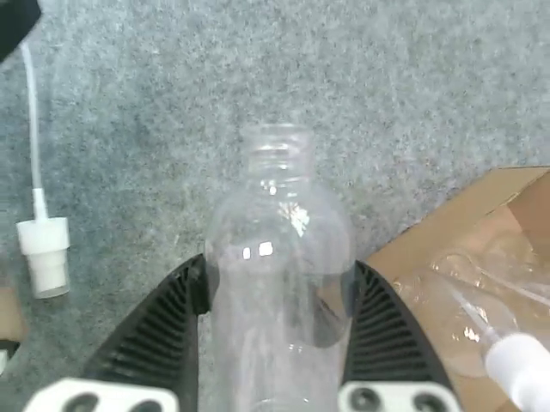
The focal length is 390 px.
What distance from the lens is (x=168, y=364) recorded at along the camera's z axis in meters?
0.087

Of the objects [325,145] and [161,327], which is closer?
[161,327]

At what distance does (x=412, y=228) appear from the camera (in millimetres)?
254

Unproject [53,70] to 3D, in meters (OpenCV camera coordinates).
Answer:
(-0.126, -0.075, 0.213)

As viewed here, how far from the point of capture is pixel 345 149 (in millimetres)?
243

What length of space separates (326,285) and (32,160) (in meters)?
0.184

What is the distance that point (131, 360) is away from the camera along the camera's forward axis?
0.085 meters

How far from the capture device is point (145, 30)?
0.722 feet

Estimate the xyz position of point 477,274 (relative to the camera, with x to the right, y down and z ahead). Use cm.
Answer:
(13.0, 4.5, 26.2)

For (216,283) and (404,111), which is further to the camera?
(404,111)

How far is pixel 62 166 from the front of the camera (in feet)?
0.711

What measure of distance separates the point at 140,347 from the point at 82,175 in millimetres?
161

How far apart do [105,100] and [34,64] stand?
0.041m

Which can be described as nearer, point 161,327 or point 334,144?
point 161,327

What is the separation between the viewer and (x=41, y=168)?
215mm

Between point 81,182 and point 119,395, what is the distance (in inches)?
6.78

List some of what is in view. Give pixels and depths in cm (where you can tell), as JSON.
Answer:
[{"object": "uncapped bottle", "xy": [278, 206]}, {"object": "box", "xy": [506, 192], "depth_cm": 22.8}]

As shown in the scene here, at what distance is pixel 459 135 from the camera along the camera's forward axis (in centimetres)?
25.8
